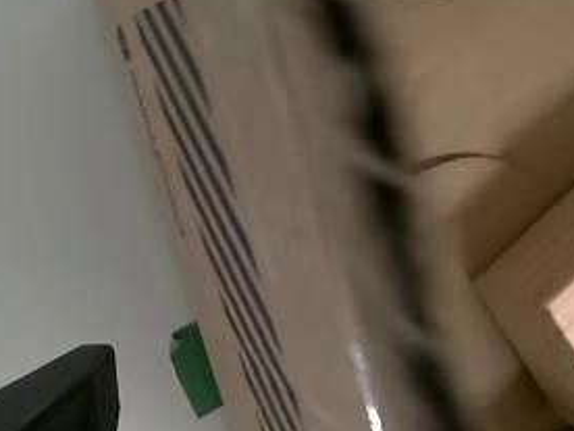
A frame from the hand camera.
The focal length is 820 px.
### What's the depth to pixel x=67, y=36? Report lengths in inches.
Approximately 7.8 inches.

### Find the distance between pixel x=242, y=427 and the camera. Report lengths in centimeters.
Approximately 21.7 centimeters.

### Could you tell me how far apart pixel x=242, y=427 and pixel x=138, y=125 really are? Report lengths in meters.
Approximately 0.084 meters.

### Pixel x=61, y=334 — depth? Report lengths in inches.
Approximately 8.1 inches.

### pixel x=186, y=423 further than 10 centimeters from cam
Yes.

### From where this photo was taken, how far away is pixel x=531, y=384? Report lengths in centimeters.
Approximately 24.9 centimeters.

